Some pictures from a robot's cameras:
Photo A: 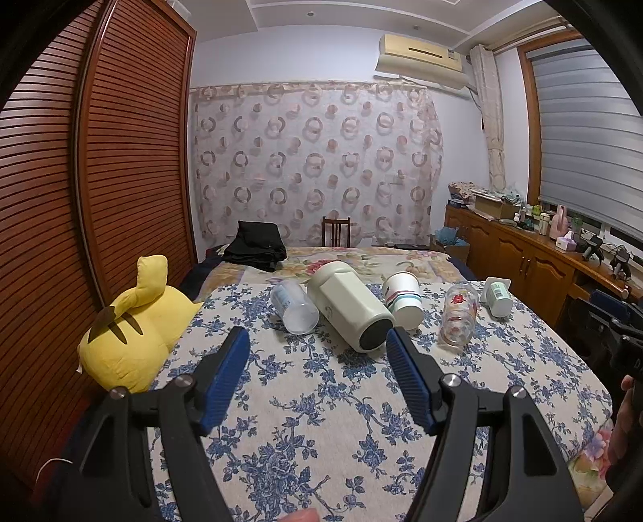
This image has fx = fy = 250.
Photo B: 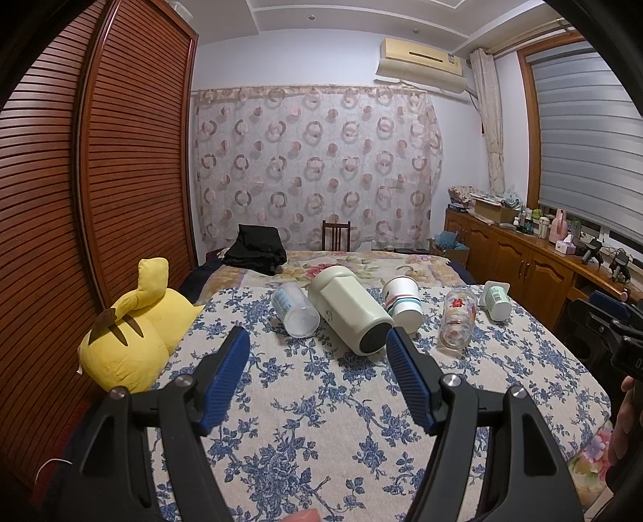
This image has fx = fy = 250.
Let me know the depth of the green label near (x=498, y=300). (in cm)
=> ~37.0 centimeters
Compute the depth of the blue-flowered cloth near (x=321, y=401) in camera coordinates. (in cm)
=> ~25.0 centimeters
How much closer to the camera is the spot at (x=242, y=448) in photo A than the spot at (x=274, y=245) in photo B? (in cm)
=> 111.6 centimeters
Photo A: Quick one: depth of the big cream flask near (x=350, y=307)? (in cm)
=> ~31.4 centimeters
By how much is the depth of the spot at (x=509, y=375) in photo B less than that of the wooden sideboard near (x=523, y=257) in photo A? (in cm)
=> 91.3 centimeters
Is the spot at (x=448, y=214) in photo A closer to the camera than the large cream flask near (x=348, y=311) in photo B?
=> No
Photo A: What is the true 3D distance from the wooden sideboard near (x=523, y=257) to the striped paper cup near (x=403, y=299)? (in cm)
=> ~141.1 centimeters
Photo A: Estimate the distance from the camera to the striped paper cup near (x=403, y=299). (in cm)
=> ~35.8 centimeters
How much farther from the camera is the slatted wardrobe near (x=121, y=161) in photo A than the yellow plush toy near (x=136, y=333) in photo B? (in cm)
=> 12.4 centimeters
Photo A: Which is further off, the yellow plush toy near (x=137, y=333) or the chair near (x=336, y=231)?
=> The chair
